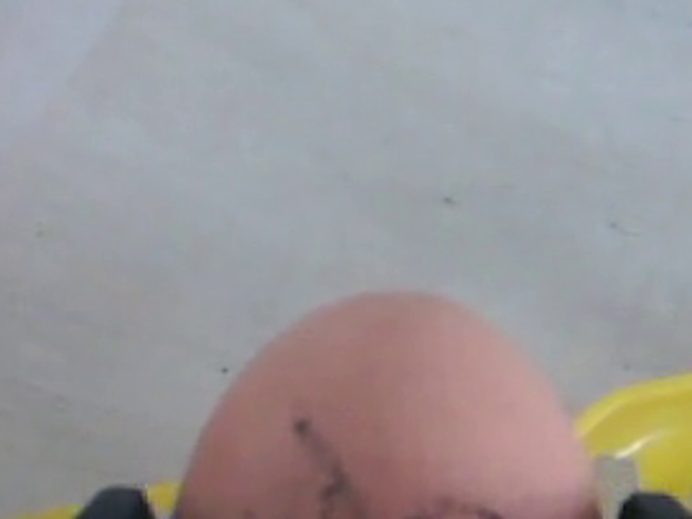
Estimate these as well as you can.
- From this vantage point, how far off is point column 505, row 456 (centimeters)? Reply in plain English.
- 10.5cm.
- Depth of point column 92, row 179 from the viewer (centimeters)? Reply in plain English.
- About 21.9cm from the camera.
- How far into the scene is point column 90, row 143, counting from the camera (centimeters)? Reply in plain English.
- Point column 90, row 143 sits about 22.2cm away.
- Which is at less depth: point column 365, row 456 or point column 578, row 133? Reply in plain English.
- Point column 365, row 456, it seems.
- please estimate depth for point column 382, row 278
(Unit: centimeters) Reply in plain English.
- 21.3cm.
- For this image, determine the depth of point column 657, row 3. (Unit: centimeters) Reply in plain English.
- It's about 23.8cm away.
